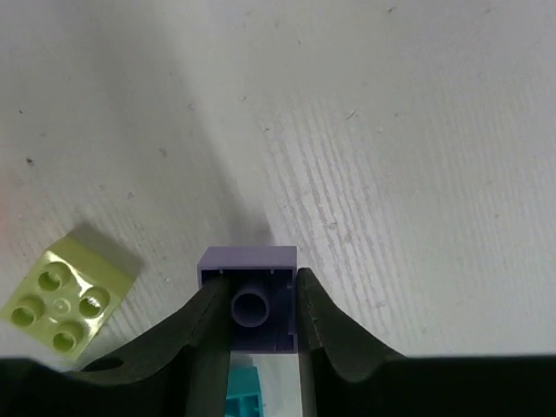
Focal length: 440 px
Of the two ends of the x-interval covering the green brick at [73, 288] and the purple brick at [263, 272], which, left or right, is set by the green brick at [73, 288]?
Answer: left
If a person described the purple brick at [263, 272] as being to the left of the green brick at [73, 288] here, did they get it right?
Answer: no
